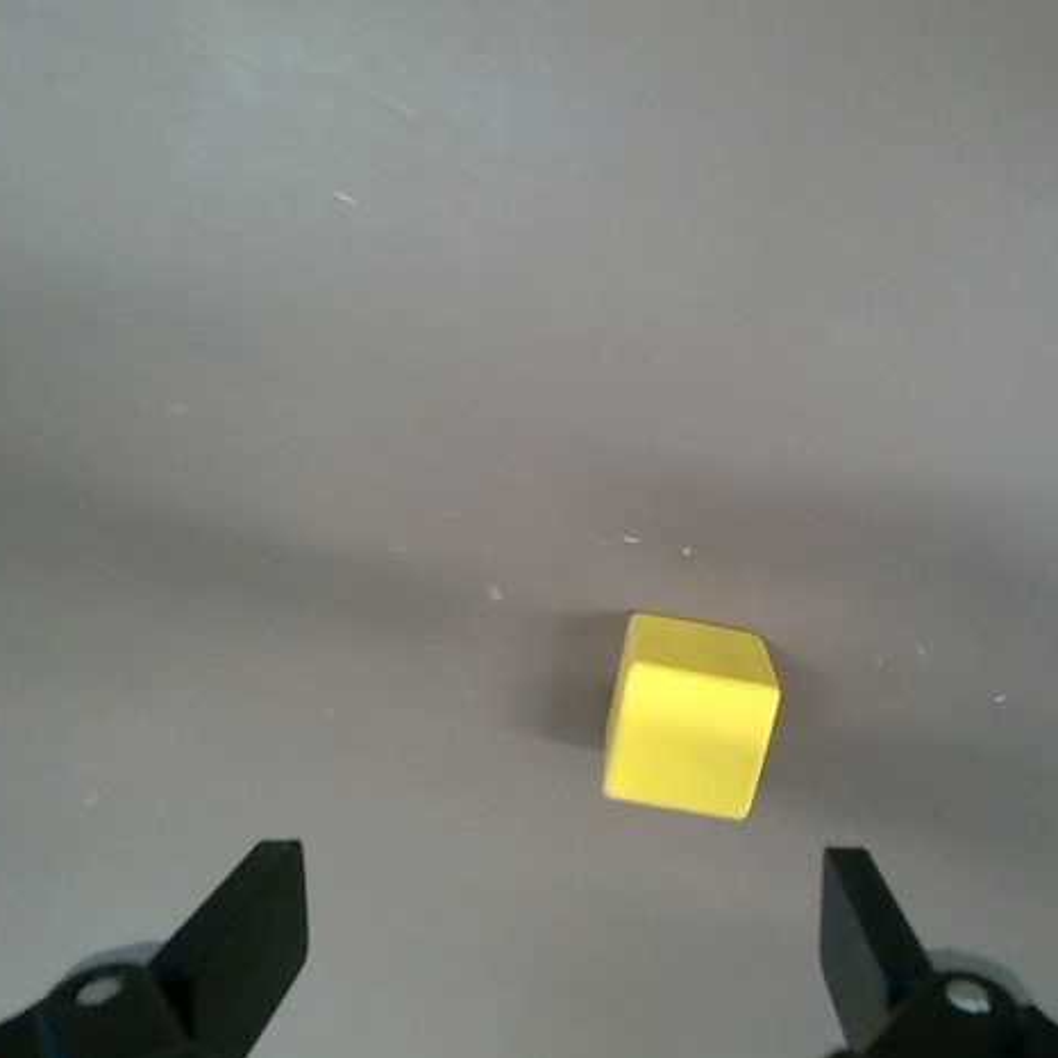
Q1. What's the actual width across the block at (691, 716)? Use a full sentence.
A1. Measured across, the block at (691, 716) comes to 53 mm.

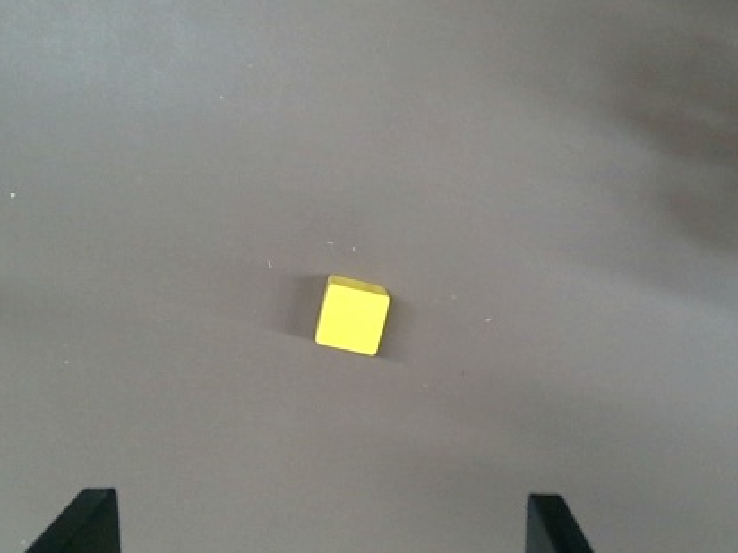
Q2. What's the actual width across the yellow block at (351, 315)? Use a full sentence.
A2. Measured across, the yellow block at (351, 315) comes to 54 mm.

